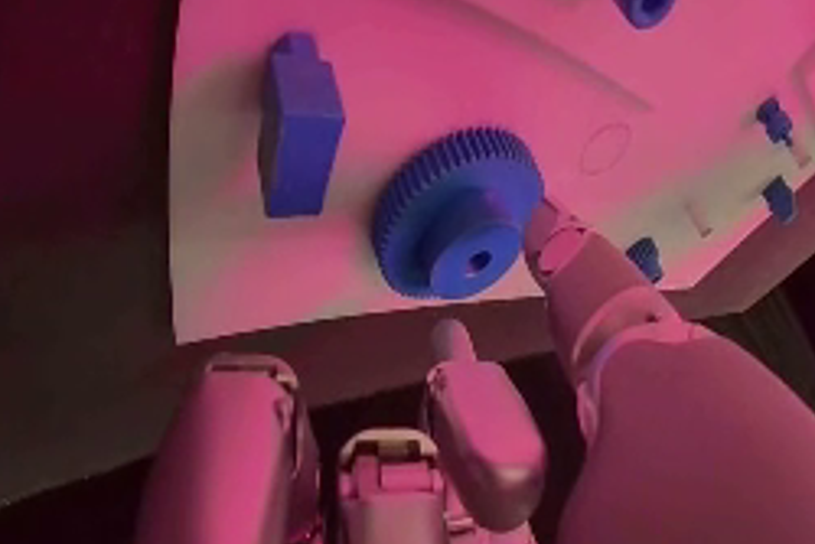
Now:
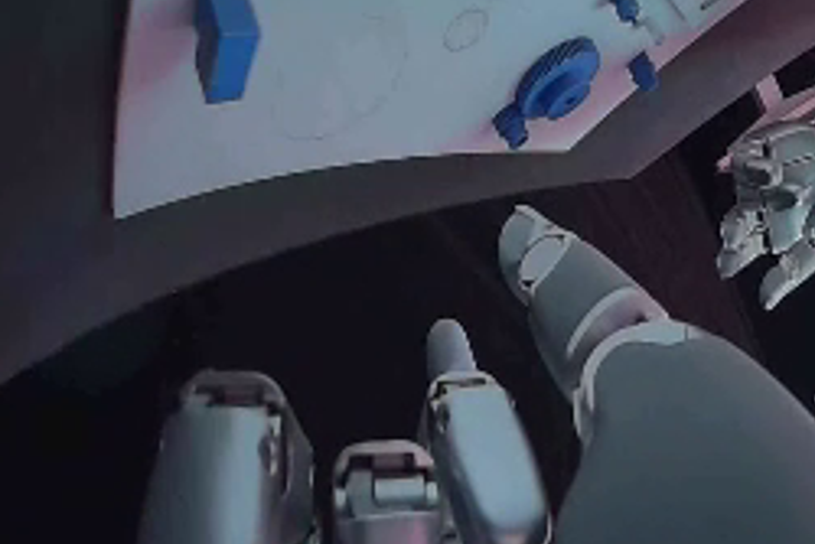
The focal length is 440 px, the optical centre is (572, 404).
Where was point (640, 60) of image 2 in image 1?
[777, 184]
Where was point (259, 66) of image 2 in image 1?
[342, 168]
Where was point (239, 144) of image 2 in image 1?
[326, 272]
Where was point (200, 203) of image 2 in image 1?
[280, 336]
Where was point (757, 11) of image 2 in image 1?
out of view
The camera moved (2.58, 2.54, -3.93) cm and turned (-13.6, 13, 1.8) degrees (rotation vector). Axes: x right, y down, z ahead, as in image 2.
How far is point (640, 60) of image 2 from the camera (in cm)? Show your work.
Match in image 1: (777, 184)
Lens distortion: too large to triangulate
Estimated depth ≈ 30.7 cm
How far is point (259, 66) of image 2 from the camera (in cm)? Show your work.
Match in image 1: (342, 168)
Lens distortion: too large to triangulate
Estimated depth ≈ 11.5 cm
